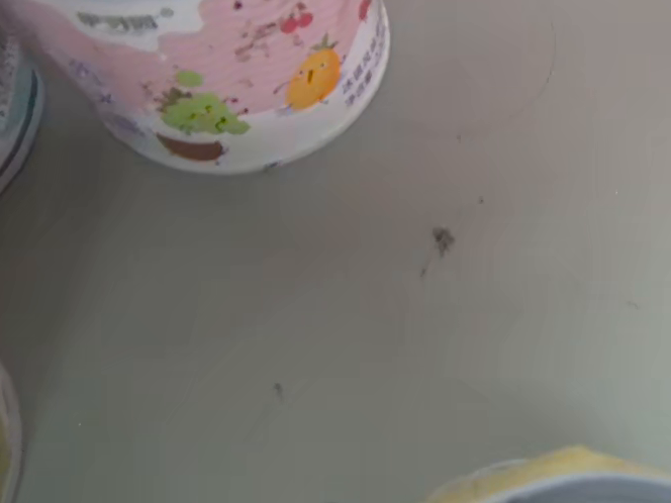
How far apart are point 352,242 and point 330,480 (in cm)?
5.0

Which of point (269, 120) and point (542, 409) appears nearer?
point (542, 409)

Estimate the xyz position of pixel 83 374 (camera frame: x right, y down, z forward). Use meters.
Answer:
(-0.048, 0.023, 0.177)

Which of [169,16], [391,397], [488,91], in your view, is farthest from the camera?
[488,91]

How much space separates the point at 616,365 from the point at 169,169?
0.119 metres

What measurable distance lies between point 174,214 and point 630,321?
0.112 metres

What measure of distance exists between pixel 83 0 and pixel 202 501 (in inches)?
3.63

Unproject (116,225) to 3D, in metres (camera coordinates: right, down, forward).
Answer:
(-0.047, -0.007, 0.190)

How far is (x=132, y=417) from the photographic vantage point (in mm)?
171

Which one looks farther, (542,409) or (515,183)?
(515,183)

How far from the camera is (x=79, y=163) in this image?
198 mm

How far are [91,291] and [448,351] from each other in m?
0.081

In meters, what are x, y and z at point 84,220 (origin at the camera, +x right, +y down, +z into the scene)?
(-0.054, -0.008, 0.192)

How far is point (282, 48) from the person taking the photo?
0.501 ft

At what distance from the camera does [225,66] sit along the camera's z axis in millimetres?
152

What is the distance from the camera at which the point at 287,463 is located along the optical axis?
160 millimetres

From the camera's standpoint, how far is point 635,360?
0.149 metres

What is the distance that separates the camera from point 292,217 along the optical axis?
0.594 feet

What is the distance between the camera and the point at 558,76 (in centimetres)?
18.0

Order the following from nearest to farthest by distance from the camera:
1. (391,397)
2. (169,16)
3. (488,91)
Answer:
(169,16) < (391,397) < (488,91)

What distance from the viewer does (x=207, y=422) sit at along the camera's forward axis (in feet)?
0.548

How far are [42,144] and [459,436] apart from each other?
0.123m

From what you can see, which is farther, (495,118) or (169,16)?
(495,118)
